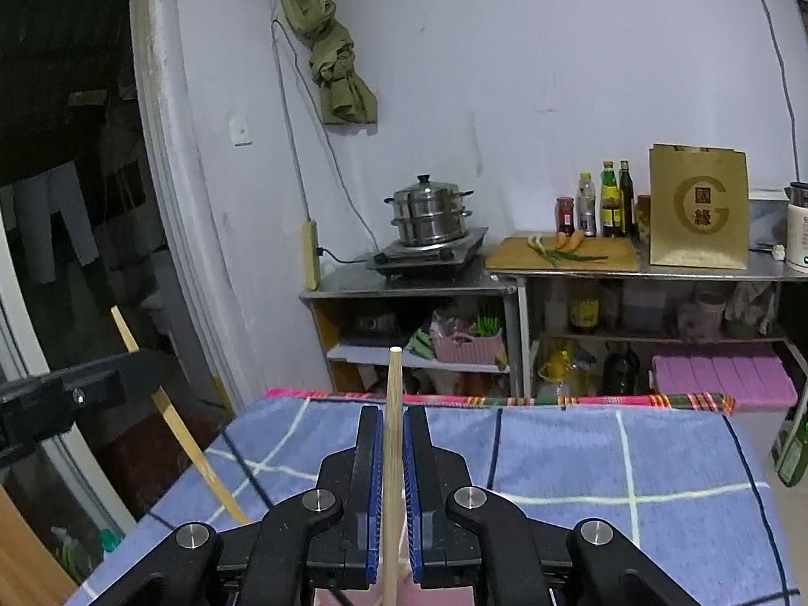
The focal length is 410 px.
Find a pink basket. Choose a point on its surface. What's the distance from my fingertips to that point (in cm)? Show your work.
Where the fingertips would meet: pixel (391, 429), depth ~ 12.9 cm
Pink basket: pixel (462, 348), depth ~ 123.9 cm
Forward = object depth - fingertip depth = 123.9 - 12.9 = 111.0 cm
Right of the fingertips ~ 22.8 cm
Down from the fingertips ~ 6.1 cm
Total distance = sqrt(forward**2 + right**2 + down**2) = sqrt(111.0**2 + 22.8**2 + 6.1**2) = 113.5 cm
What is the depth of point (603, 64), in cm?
106.6
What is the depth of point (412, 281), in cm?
124.6
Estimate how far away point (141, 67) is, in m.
0.935
